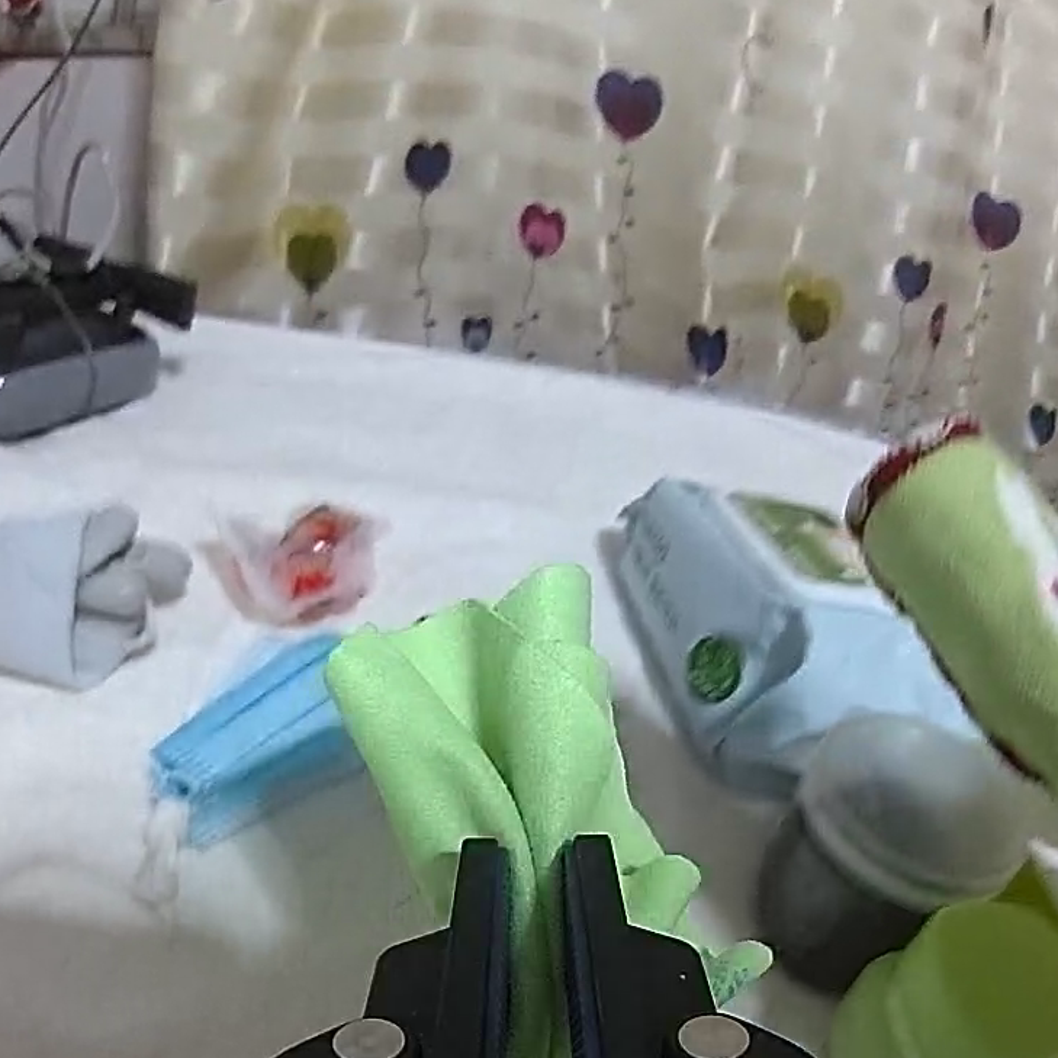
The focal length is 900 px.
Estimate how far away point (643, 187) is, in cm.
72.5
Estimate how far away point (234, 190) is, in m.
0.592
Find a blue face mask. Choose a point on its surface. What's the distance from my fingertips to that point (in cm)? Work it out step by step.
Where the fingertips would meet: pixel (523, 864), depth ≈ 13.1 cm
Blue face mask: pixel (264, 743), depth ≈ 23.7 cm
Ahead = object depth - fingertip depth = 23.7 - 13.1 = 10.6 cm
Right of the fingertips ≈ -7.1 cm
Down from the fingertips ≈ -0.4 cm
Distance = sqrt(ahead^2 + right^2 + down^2) = sqrt(10.6^2 + (-7.1)^2 + (-0.4)^2) = 12.8 cm
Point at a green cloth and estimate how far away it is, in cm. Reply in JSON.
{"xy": [482, 723], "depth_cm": 14.4}
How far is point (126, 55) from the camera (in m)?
0.621
